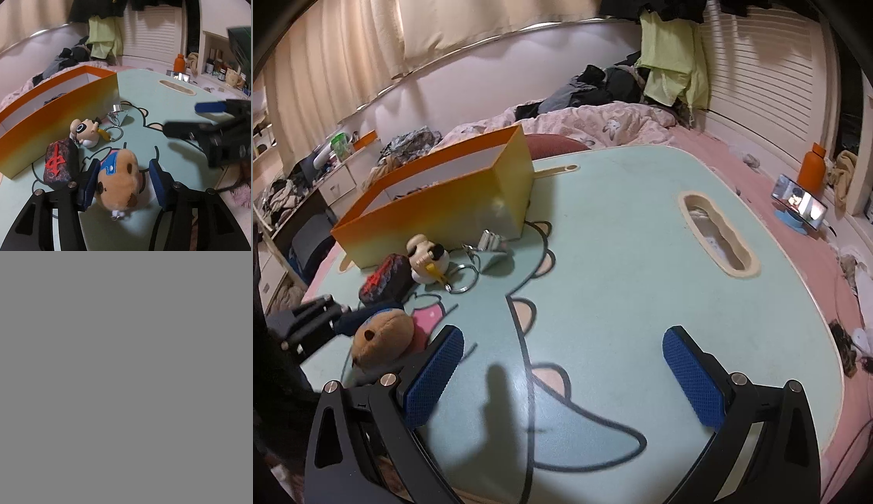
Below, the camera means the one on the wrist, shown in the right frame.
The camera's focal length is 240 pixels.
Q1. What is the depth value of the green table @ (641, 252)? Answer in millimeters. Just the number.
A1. 160

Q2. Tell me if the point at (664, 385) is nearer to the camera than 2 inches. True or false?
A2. false

